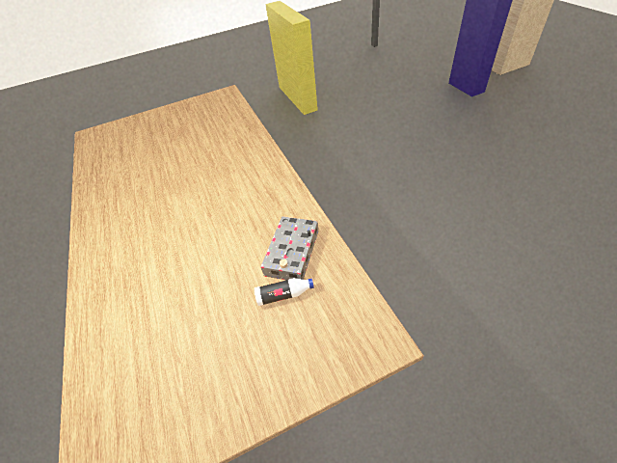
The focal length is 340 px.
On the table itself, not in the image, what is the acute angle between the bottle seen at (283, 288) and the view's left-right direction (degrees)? approximately 12 deg
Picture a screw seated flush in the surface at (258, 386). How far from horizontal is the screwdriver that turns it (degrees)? approximately 90 deg
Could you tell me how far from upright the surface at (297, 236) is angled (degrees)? approximately 90 deg
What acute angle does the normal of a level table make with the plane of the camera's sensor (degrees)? approximately 49 deg
